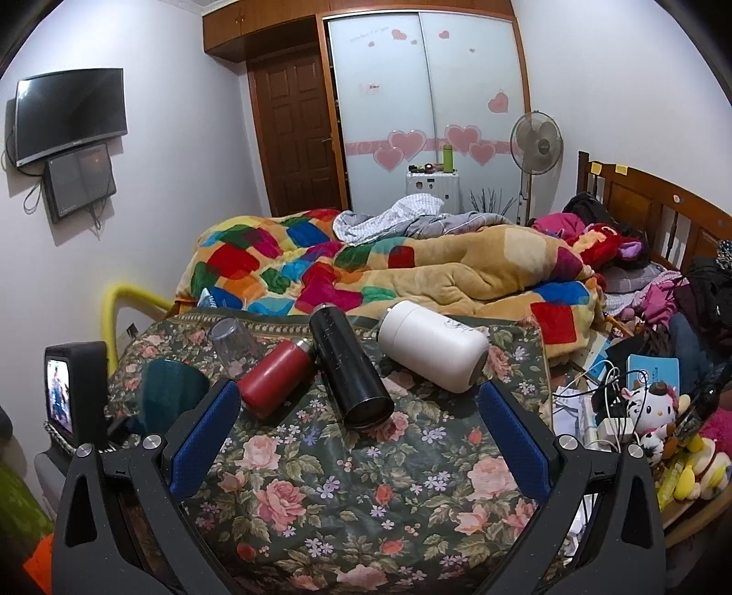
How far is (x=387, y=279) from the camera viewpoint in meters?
0.753

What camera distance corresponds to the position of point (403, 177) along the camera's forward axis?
198.0 centimetres

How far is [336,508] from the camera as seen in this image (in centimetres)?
23.6

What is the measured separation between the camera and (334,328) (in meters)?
0.386

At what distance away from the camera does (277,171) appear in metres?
2.607

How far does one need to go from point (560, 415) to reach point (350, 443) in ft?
1.416

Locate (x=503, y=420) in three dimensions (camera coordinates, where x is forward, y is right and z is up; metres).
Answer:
(0.089, 0.055, -0.044)

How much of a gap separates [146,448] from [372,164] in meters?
2.195

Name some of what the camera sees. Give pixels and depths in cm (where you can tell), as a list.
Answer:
- patchwork quilt (284, 260): 95.2 cm
- clear glass (234, 347)
- white flask (432, 350): 31.9 cm
- red flask (274, 375): 34.0 cm
- black flask (350, 370): 32.1 cm
- teal cup (169, 397): 17.8 cm

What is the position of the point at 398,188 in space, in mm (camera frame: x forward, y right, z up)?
(2031, 317, 876)

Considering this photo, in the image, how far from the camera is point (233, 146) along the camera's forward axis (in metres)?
2.153

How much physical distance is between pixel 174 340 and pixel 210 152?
6.144 feet

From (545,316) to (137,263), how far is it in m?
1.767

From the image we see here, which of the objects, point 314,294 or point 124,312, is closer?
point 314,294

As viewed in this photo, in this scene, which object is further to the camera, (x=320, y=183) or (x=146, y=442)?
(x=320, y=183)

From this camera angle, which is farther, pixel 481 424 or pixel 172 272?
pixel 172 272

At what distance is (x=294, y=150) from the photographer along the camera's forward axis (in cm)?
247.1

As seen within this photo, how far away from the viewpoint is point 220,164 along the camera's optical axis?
6.544 ft
